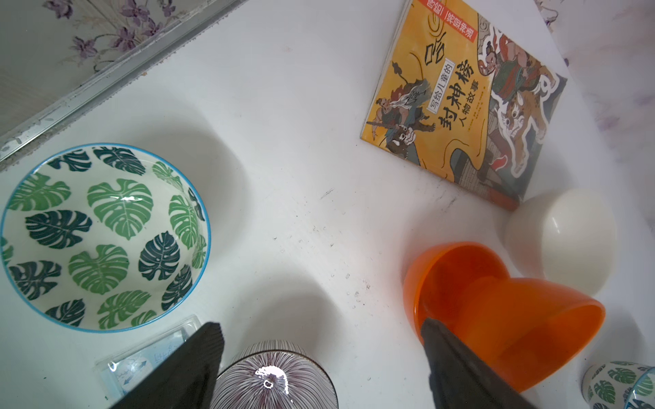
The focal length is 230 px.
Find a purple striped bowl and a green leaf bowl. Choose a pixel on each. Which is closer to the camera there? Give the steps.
Purple striped bowl: at (272, 378), depth ≈ 22.3 cm
Green leaf bowl: at (103, 237), depth ≈ 19.1 cm
Depths: 19.1 < 22.3
Closer: green leaf bowl
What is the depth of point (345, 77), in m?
0.248
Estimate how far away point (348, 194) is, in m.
0.251
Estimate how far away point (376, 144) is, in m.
0.252
